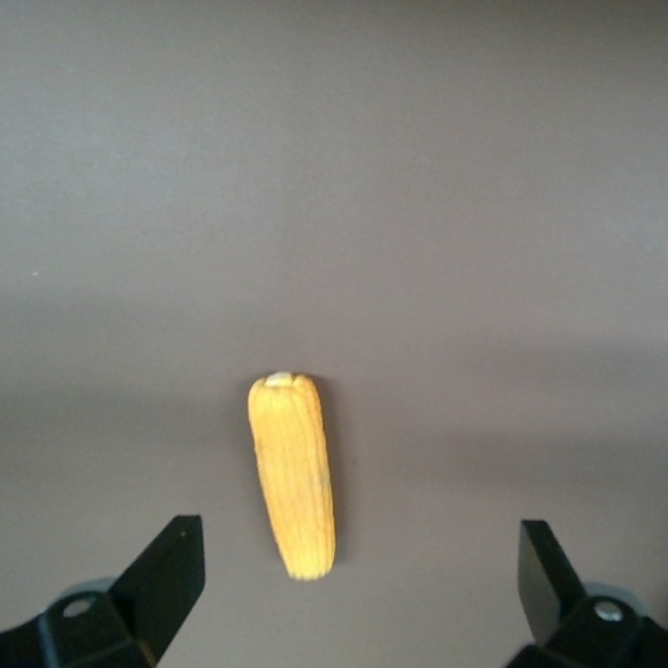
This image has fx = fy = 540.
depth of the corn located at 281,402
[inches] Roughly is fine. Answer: 15 inches
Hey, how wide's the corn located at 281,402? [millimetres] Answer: 49 millimetres
